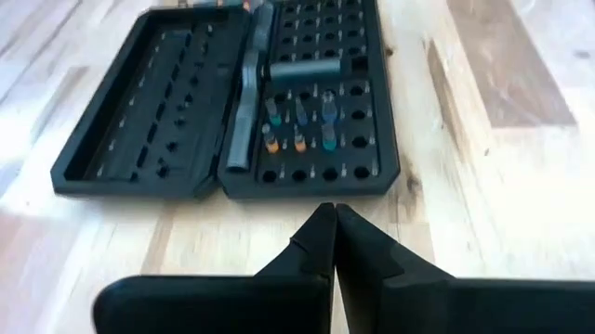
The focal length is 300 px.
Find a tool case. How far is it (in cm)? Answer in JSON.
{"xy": [216, 65], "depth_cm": 21.0}
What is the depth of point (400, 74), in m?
0.20
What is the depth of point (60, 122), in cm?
21.7
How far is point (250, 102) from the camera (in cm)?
17.7
